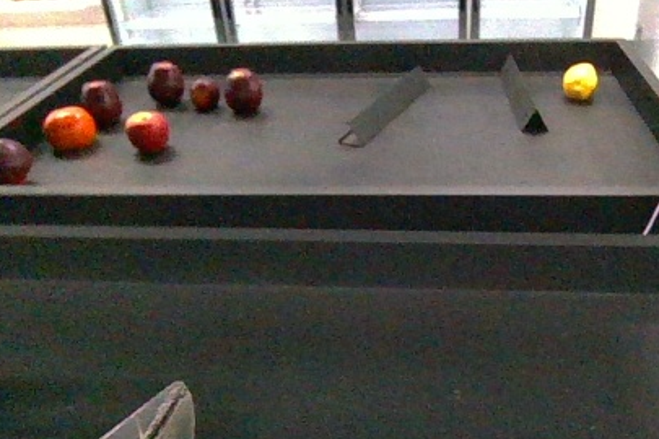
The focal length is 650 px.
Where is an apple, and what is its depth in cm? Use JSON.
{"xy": [147, 129], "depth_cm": 115.2}
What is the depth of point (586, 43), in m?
1.463
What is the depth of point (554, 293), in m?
0.801
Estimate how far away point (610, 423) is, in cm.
62.2
